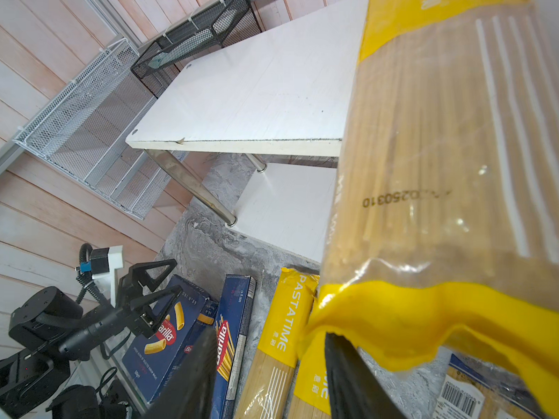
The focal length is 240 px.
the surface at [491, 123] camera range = 8.8 cm
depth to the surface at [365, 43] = 15.1 cm
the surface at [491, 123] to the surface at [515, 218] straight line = 3.4 cm
